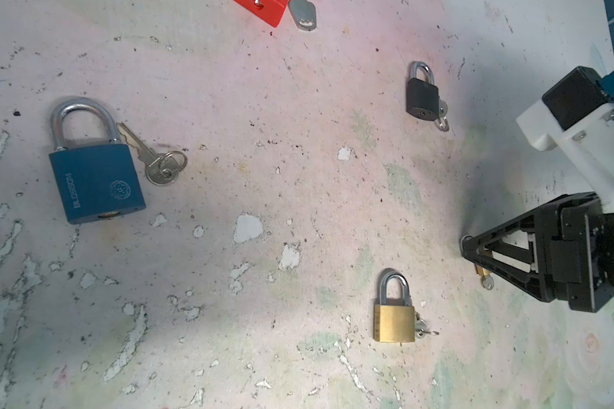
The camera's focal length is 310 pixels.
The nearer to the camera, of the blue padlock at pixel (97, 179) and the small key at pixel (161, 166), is the blue padlock.
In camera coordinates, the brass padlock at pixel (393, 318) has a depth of 245 millimetres.
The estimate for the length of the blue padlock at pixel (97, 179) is 71 millimetres.
